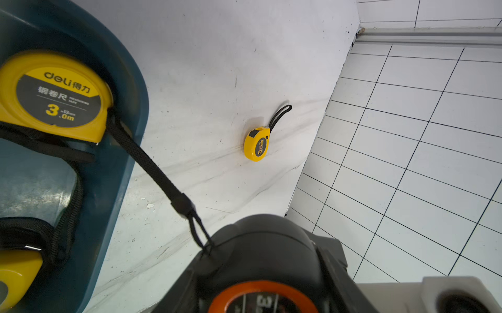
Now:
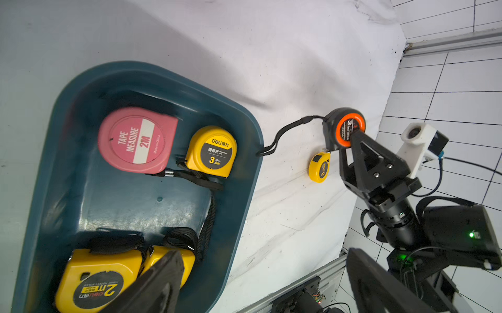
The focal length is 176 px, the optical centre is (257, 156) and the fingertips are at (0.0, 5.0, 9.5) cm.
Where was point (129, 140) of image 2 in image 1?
out of view
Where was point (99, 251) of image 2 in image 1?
out of view
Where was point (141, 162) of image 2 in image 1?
out of view
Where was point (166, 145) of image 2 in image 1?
out of view
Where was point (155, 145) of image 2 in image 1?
out of view
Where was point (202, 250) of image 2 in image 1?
[63, 247]
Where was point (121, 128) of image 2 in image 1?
out of view
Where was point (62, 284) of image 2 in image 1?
out of view
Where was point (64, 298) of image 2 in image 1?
out of view
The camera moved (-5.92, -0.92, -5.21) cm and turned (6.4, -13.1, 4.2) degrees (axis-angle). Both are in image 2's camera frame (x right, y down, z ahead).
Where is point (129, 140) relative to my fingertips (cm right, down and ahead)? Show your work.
In image 1: out of view, so can't triangulate
Depth ≈ 15.8 cm
Right of the camera = (x - centre x) * depth / focal length = (129 - 257) * 15.8 / 176 = -11.5 cm
Down from the camera = (y - centre y) * depth / focal length = (140 - 156) * 15.8 / 176 = -1.4 cm
From the fingertips = (right, down, depth) - fingertips = (-11.5, -1.4, 15.8) - (0.0, 5.0, 9.5) = (-11.5, -6.4, 6.3) cm
Between the fingers? no
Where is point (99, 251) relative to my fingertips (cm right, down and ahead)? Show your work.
In image 1: out of view, so can't triangulate
Depth ≈ 16.8 cm
Right of the camera ≈ -15.2 cm
Down from the camera ≈ 8.5 cm
From the fingertips = (right, down, depth) - fingertips = (-15.2, 8.5, 16.8) - (0.0, 5.0, 9.5) = (-15.2, 3.5, 7.3) cm
Between the fingers? no
